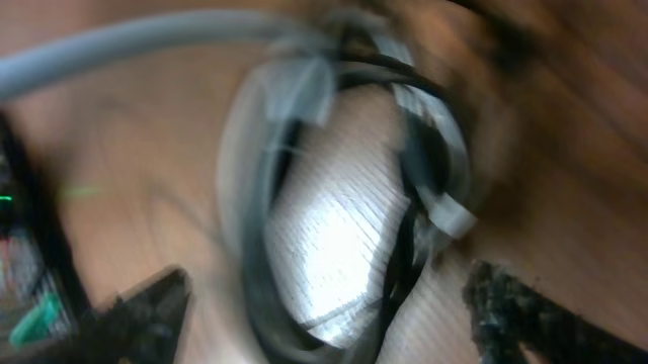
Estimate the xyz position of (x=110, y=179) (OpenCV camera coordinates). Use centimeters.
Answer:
(-20.0, -0.1, 31.1)

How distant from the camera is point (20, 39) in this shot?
402 millimetres

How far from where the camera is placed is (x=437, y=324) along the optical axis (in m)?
0.159

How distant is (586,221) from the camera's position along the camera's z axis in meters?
0.127

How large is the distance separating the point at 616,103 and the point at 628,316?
0.263ft

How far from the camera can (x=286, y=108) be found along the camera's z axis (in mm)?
199

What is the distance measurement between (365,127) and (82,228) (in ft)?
1.096

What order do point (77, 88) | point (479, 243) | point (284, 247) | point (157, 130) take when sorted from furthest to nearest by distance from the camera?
point (77, 88), point (157, 130), point (284, 247), point (479, 243)

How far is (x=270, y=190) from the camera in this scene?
0.686 ft

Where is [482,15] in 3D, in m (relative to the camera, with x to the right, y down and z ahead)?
(0.071, -0.072, 0.142)

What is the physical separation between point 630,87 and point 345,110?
4.57 inches

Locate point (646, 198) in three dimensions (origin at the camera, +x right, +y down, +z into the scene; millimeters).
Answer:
(118, 7, 118)

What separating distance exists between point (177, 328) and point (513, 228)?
0.134 meters

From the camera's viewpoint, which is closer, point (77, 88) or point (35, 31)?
point (77, 88)

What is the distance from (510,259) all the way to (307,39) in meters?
0.154

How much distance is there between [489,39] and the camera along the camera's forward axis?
0.464 feet

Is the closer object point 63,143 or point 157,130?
point 157,130

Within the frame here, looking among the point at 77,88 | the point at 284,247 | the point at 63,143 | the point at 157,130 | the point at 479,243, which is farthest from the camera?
the point at 63,143

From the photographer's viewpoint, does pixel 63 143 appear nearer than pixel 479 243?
No

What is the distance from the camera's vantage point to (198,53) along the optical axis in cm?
23.7

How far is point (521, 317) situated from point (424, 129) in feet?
0.333

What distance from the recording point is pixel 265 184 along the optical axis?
21.1 centimetres

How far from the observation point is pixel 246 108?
216 millimetres
